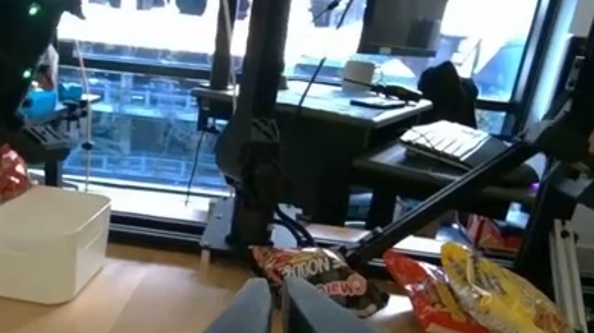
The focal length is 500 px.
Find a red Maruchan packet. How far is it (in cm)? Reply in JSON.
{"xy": [311, 263], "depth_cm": 56.0}
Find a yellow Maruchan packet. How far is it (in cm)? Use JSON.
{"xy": [504, 303], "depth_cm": 45.2}
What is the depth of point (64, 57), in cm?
313.9
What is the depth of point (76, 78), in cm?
314.8
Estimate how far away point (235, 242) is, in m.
0.650
